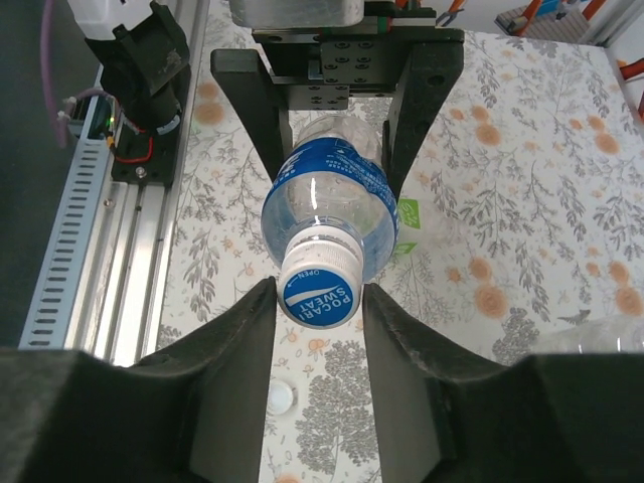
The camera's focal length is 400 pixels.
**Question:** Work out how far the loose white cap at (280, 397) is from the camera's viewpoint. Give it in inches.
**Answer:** The camera is 15.7 inches from the loose white cap at (280, 397).

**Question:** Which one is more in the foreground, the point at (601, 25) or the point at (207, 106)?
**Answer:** The point at (207, 106), it seems.

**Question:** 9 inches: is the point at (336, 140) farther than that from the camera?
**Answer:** no

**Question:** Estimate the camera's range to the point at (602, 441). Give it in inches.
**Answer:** I'd estimate 1.2 inches.

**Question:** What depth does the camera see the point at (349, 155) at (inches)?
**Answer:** Approximately 6.9 inches.

